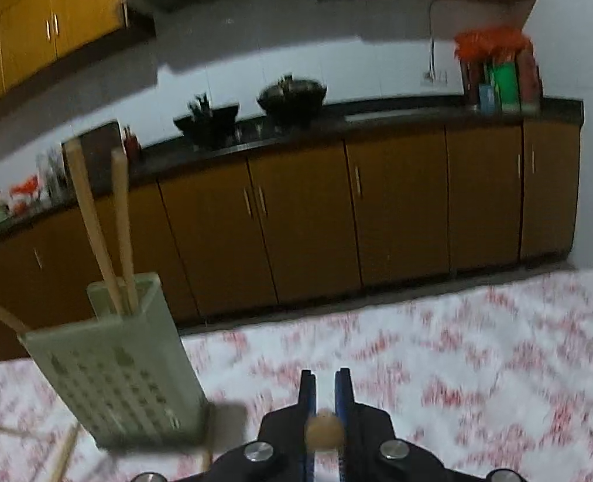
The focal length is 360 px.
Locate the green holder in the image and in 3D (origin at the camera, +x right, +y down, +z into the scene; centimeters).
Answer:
(122, 362), at (-13.3, 8.7, 23.8)

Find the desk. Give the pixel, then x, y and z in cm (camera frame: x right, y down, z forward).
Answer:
(532,368), at (23.0, 11.8, 27.9)

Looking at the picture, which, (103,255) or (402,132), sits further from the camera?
(402,132)

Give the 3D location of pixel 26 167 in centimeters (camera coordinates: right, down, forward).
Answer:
(-182.0, -56.7, 189.1)

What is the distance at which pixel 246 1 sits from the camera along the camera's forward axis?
1.637 m

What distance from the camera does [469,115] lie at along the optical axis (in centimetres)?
132.0

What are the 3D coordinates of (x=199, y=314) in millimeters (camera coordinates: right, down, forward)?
(-461, 334, 1631)

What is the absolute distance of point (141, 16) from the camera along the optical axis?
1472 mm

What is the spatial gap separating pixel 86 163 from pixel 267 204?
1.249 meters

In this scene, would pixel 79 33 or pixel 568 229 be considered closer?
pixel 79 33

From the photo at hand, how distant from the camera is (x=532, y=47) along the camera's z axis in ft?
4.856

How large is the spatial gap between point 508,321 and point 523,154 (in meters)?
1.344

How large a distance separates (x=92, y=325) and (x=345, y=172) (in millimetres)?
1273

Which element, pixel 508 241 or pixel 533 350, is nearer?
pixel 533 350

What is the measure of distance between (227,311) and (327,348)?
4.316ft

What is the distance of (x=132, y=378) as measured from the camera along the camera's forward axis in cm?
24.5

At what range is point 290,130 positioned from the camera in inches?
57.89

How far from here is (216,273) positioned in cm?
155.3

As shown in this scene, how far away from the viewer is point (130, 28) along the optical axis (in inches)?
55.47

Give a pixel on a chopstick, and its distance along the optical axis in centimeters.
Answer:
(324, 431), 8.0 centimeters
